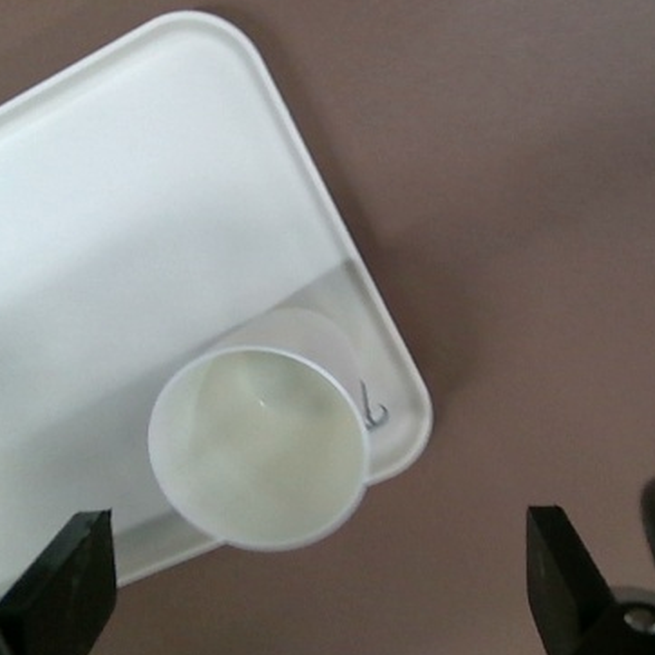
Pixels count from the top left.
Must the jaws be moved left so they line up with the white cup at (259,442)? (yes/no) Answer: Yes
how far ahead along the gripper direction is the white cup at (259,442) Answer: 15.2 centimeters
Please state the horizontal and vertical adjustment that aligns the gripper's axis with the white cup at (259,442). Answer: 3.6 centimeters left; 4.0 centimeters down
